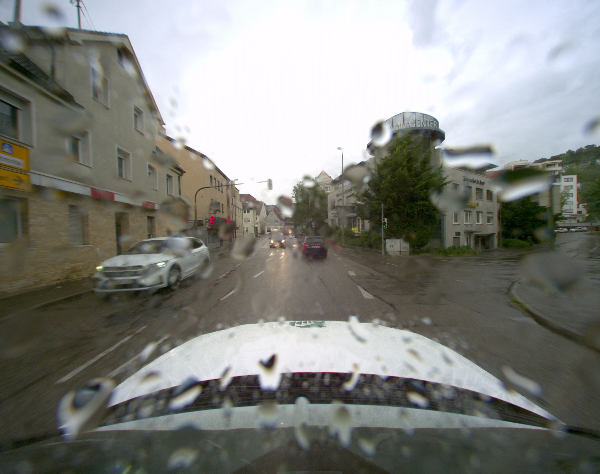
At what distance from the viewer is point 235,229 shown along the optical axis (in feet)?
121

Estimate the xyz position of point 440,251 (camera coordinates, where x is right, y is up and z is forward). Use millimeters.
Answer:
(13707, -1516, 22547)

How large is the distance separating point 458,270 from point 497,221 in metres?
30.8

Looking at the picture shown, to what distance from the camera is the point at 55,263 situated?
7.47 meters

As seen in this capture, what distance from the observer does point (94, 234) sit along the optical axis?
9114mm

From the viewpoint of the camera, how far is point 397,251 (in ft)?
66.6

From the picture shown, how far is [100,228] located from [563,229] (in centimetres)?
10717

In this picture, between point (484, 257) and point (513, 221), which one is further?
point (513, 221)

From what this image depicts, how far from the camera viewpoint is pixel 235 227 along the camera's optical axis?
31757 millimetres

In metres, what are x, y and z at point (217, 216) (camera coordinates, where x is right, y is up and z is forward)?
(-10.51, 2.34, 27.07)

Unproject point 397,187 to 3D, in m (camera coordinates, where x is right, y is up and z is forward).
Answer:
(8.34, 4.28, 20.03)

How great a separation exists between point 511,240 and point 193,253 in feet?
149

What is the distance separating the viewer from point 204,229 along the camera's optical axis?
2315cm

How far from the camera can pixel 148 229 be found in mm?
13187

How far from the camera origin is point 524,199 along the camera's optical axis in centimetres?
3482

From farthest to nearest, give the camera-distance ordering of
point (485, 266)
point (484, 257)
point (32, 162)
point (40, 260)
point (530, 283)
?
point (484, 257) → point (485, 266) → point (530, 283) → point (40, 260) → point (32, 162)

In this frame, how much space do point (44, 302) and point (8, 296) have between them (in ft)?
5.43

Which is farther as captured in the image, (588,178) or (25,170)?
(588,178)

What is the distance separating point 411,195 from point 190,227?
21.3m

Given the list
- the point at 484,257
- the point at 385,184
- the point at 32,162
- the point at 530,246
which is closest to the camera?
the point at 32,162

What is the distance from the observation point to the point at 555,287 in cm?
745

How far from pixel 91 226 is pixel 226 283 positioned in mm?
6450
